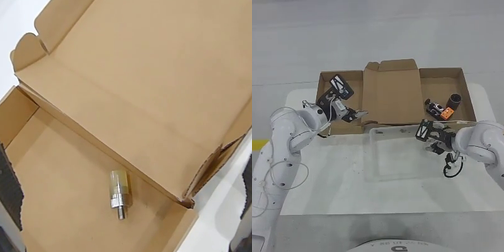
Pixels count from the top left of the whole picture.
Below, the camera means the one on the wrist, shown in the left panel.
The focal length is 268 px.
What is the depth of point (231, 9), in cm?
34.8
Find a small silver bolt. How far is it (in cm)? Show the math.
Location: (119, 192)
Opposite edges: (118, 170), (121, 220)
Span in pixels = sqrt((121 - 118)**2 + (220 - 170)**2) = 50 px
True span ~ 6.1 cm
Depth = focal length * true span / span in pixels = 268 * 6.1 / 50 = 32.7 cm
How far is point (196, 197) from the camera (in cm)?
32.3
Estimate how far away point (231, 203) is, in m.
0.308
